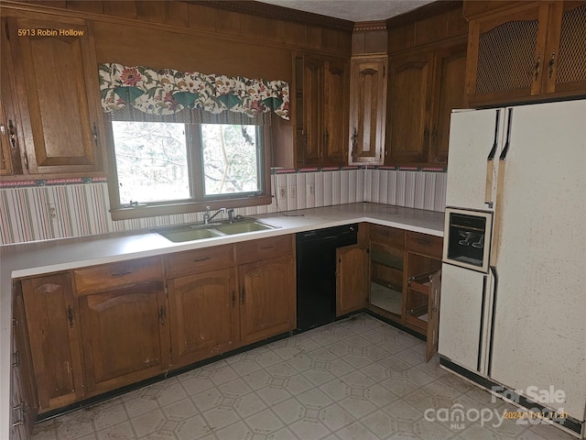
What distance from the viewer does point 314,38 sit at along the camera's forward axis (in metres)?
3.12

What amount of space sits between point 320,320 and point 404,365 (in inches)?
30.2

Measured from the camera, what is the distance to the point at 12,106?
2.08 m

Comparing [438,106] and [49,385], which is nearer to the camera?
[49,385]

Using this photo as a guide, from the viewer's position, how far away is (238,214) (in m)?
3.14

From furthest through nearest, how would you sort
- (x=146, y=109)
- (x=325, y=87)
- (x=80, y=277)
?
(x=325, y=87), (x=146, y=109), (x=80, y=277)

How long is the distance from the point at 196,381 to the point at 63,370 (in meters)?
0.78

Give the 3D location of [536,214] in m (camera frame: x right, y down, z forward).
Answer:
(1.28, -0.03, 1.93)

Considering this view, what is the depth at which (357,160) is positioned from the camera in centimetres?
344

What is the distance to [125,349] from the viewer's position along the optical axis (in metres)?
2.24

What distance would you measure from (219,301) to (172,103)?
4.66 feet

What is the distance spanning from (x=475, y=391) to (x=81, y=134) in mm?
2943

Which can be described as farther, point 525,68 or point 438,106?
point 438,106

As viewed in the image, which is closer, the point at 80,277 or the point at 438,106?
the point at 80,277

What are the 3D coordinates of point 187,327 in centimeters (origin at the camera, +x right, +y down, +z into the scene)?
(-70, 71, 244)

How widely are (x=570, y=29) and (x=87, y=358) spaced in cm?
316

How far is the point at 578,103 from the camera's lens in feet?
5.69

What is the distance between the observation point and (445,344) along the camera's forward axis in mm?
2480

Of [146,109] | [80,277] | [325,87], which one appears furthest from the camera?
[325,87]

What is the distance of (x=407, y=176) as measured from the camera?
3453 millimetres

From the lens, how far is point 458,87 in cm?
277

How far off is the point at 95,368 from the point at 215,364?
778mm

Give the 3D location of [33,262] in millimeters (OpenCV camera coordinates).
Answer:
(-1378, 226, 1946)
